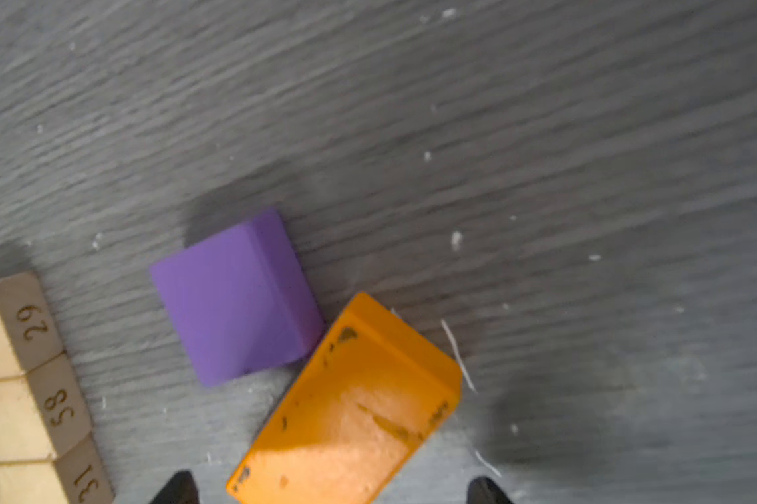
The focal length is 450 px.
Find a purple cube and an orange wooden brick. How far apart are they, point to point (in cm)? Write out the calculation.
Purple cube: at (241, 307), depth ≈ 9.7 cm
Orange wooden brick: at (374, 393), depth ≈ 9.3 cm
Difference across the image ≈ 3.3 cm
Depth difference = 9.7 − 9.3 = 0.4 cm
Straight-line distance = √(difference across the image² + depth difference²) = √(3.3² + 0.4²) = 3.3 cm
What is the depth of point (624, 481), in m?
0.097
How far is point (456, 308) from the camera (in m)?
0.099
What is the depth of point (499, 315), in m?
0.096
